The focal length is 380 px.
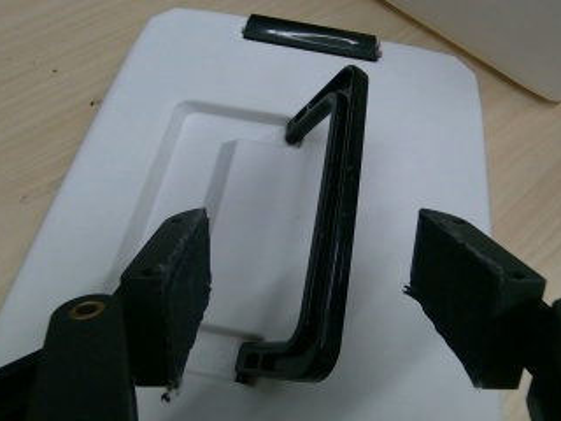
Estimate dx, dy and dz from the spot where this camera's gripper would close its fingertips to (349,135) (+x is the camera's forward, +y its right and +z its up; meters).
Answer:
(0.005, 0.013, 0.031)

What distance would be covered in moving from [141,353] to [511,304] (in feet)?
0.228

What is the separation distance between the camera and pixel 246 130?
0.174 m

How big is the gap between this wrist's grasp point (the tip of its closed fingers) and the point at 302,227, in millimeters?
37

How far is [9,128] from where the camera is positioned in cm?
19.5

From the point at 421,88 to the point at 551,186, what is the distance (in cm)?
8.7

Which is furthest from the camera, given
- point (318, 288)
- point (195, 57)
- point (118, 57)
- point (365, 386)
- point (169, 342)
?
point (118, 57)

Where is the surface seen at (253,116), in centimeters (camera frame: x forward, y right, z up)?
(17.5, -1.3, 4.3)

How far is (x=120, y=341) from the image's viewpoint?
0.060 m

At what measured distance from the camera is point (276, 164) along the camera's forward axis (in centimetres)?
16.3

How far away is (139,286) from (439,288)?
67mm

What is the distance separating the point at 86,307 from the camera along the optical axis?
6.9cm

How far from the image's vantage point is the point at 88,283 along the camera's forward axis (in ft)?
0.456

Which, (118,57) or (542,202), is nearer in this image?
(542,202)

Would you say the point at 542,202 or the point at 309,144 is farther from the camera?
the point at 542,202

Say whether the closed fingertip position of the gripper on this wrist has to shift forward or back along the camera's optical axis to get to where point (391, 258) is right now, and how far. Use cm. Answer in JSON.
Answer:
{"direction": "forward", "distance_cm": 3.8}

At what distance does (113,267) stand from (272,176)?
0.072 m

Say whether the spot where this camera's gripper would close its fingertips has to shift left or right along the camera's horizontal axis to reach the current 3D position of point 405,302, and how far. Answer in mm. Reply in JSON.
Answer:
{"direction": "right", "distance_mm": 38}

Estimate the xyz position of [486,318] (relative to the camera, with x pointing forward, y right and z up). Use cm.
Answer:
(7.4, 4.0, -2.1)

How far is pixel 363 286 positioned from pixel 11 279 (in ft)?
0.490

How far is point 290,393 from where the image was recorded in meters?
0.129

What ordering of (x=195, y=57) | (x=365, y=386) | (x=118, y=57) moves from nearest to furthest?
(x=365, y=386)
(x=195, y=57)
(x=118, y=57)

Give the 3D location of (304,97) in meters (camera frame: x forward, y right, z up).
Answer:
(0.180, 0.011, 0.053)

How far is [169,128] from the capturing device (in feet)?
0.556

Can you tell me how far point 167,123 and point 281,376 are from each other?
0.389 feet

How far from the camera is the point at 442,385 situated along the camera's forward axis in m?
0.133

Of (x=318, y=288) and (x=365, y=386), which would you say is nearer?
(x=318, y=288)
